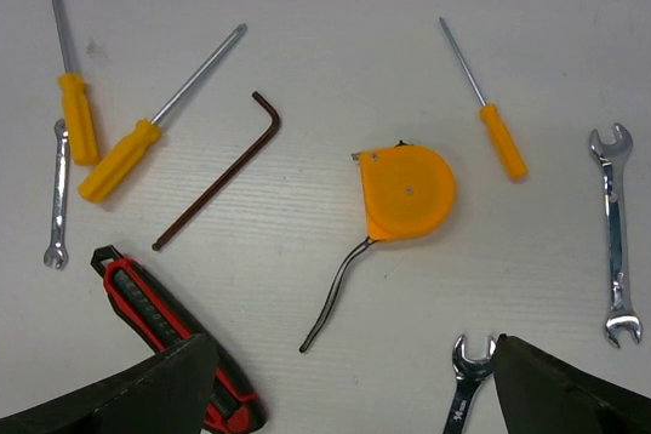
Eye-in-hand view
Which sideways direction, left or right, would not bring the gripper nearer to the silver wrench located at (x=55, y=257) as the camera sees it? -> right
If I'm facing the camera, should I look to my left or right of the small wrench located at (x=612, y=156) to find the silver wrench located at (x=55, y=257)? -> right
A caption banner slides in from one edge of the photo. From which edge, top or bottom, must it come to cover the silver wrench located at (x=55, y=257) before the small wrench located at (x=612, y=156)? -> bottom
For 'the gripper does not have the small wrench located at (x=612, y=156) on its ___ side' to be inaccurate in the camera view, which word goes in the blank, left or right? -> right
